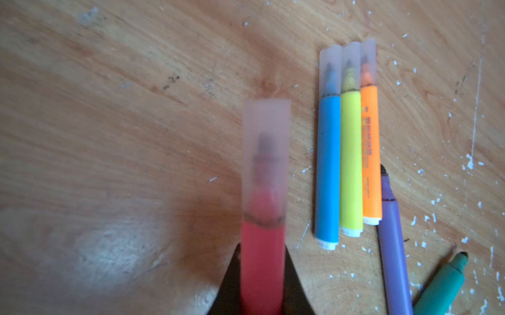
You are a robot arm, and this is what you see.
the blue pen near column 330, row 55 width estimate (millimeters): 16
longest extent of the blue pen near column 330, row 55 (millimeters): 137
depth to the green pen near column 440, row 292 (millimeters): 155
